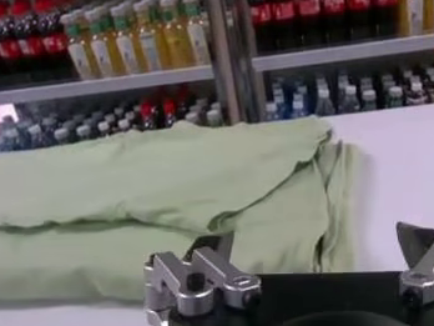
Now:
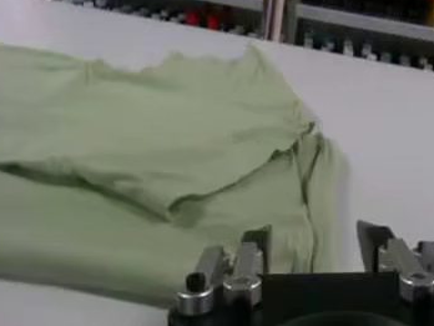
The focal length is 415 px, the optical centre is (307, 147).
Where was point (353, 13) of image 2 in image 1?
[315, 48]
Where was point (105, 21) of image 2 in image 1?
out of view
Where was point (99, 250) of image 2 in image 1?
out of view
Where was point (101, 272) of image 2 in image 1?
out of view
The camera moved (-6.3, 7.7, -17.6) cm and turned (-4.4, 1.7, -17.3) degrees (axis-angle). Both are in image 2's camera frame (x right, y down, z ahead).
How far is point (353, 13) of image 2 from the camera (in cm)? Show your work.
In image 1: (315, 48)
Lens distortion: small
With the camera's turn undone = (315, 48) rotated by (4.4, -1.7, 17.3) degrees = (337, 19)
Parallax in x = 337 - 353 = -16 px
Pixels from centre = 337 - 307 = 30 px
Depth = (focal length · move right - pixels from centre · move ahead) / parallax = (415 · (-6.3) - 30 · (-17.6)) / (-16) = (-2614.5 - (-528)) / (-16) = -2086.5 / (-16) = 130.4 cm
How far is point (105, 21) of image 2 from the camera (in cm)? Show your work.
In image 1: out of view, so can't triangulate
Estimated depth ≈ 65.3 cm
